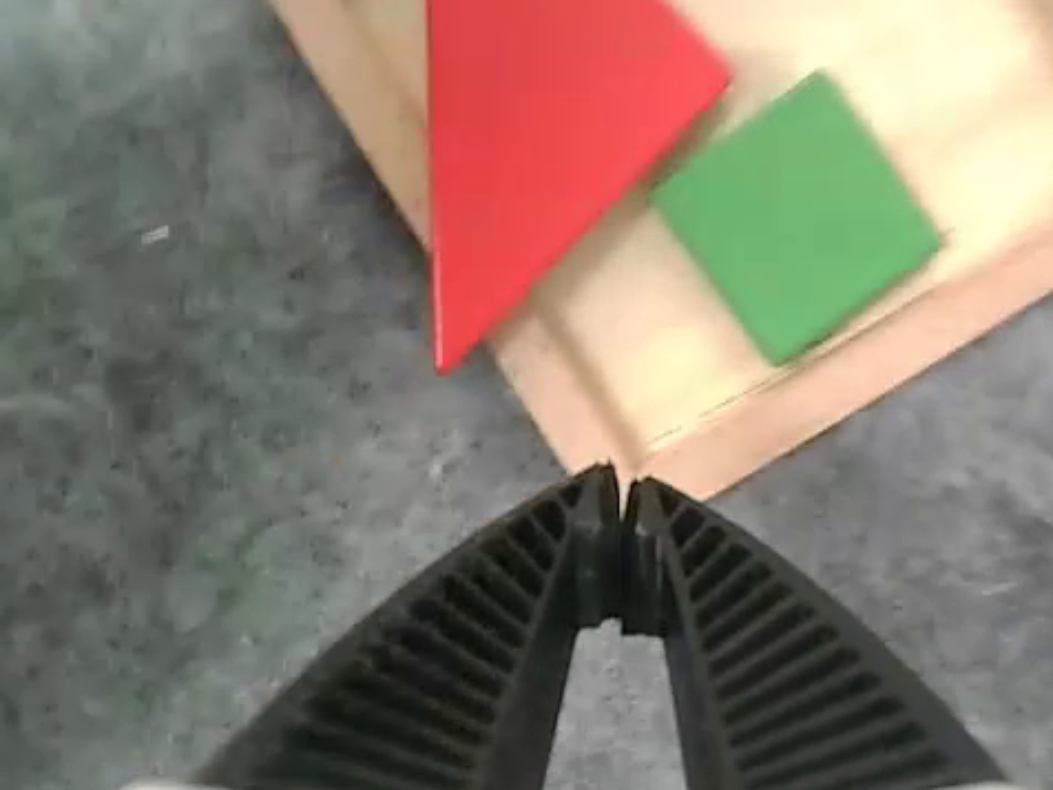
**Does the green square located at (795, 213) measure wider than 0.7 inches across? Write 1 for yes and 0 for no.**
1

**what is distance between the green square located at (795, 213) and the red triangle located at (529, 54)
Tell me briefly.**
That's roughly 1.9 inches.

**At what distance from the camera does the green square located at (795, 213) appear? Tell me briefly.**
The green square located at (795, 213) sits about 6.3 inches away.

